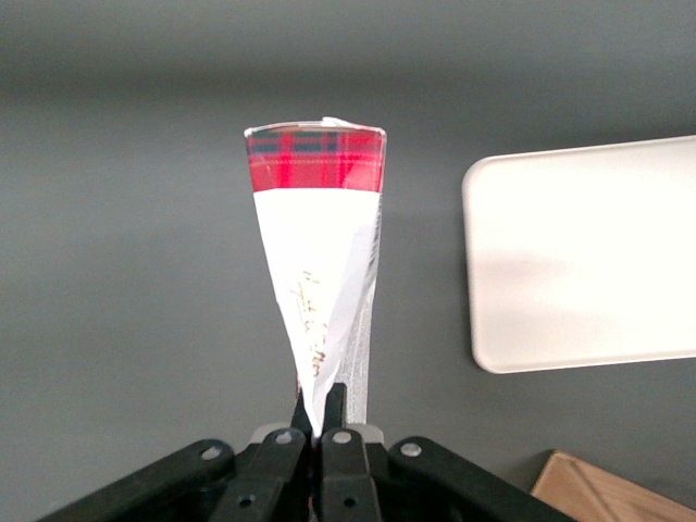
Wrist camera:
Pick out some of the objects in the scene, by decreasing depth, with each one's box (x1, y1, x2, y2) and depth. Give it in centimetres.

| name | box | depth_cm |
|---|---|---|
| white rectangular tray | [462, 136, 696, 373] | 50.1 |
| brown wooden block | [532, 451, 696, 522] | 47.9 |

